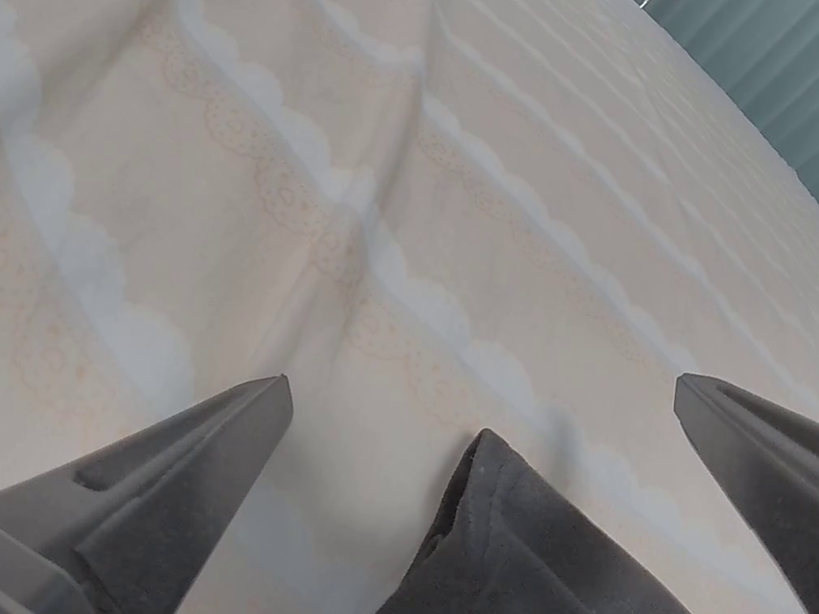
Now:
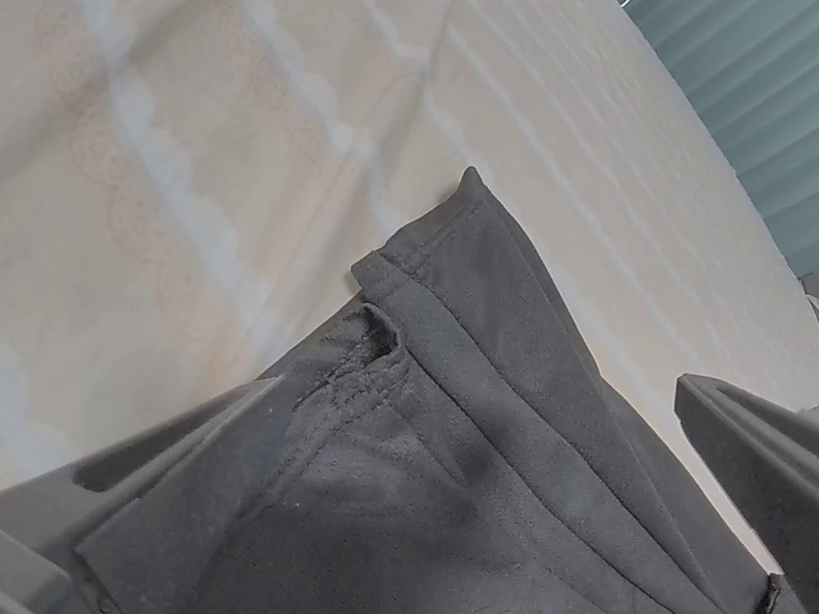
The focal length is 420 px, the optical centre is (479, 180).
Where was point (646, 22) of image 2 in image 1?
[669, 20]
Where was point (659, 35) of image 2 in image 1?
[685, 31]
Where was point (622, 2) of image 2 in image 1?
[641, 2]
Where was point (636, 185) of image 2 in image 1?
[724, 259]
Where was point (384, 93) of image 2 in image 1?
[297, 293]
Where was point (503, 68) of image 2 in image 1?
[525, 145]
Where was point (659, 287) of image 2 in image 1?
hidden
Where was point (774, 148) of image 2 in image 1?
out of view
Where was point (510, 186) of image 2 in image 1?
[564, 381]
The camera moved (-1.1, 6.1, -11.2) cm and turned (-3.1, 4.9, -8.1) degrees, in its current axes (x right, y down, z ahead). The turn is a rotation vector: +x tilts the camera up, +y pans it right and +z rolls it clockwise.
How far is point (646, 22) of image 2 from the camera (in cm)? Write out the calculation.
Same point in image 1: (669, 20)
Lens distortion: too large to triangulate
Depth by eye ≈ 140.4 cm
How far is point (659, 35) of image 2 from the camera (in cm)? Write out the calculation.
Same point in image 1: (685, 31)
Lens distortion: too large to triangulate
Depth by eye ≈ 140.1 cm
